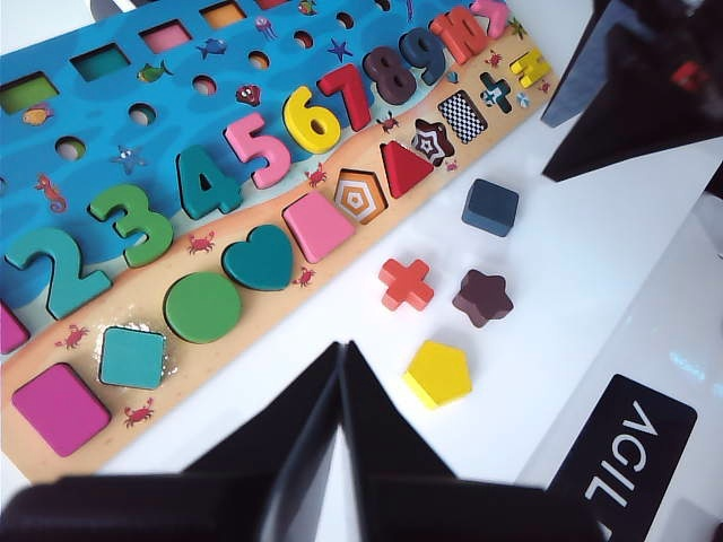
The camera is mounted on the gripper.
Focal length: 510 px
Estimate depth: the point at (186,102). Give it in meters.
0.266 m
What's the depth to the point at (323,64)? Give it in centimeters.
31.2 cm
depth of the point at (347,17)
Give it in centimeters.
33.5 cm
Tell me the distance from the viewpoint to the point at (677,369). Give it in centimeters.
36.0 cm
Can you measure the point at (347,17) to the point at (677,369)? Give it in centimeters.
32.8 cm
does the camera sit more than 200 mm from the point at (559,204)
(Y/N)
Y
